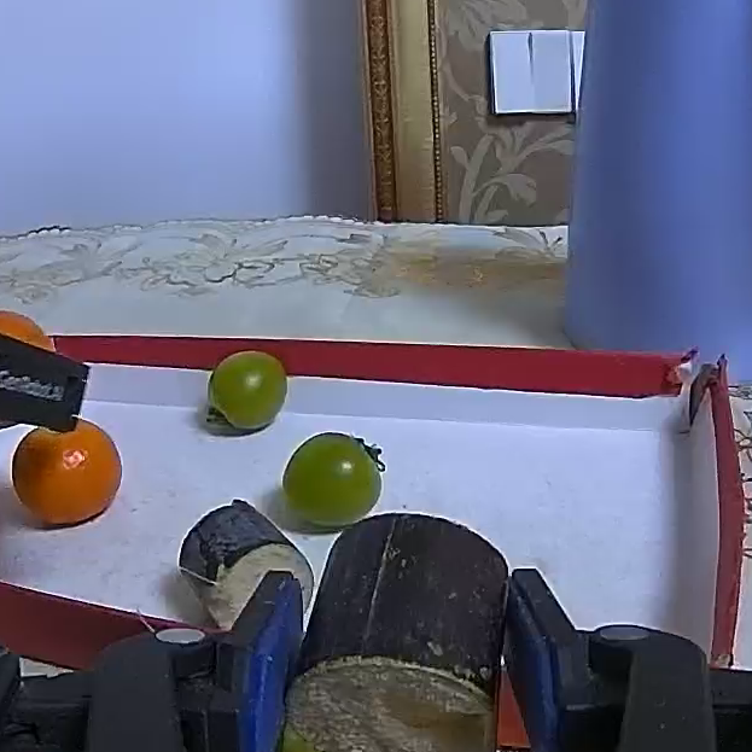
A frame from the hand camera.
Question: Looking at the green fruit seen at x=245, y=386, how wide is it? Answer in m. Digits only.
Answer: 0.034

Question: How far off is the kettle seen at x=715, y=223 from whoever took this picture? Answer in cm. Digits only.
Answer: 40.0

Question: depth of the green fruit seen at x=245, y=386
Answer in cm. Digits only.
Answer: 38.8

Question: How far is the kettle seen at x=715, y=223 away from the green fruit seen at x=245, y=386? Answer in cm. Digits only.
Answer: 22.7

